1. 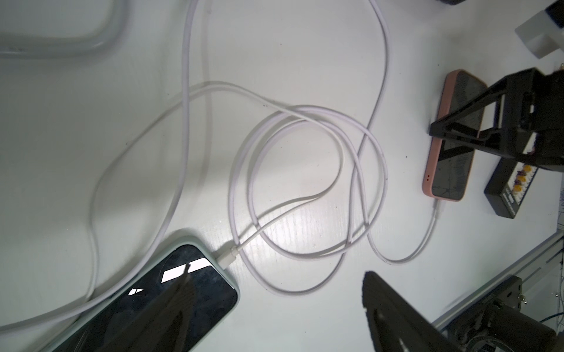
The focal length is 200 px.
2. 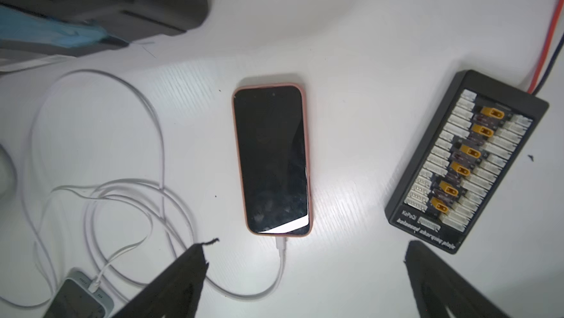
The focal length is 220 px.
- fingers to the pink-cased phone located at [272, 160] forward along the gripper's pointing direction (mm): 122
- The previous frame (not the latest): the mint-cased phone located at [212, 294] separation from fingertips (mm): 92
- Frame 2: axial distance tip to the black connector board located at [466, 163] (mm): 93
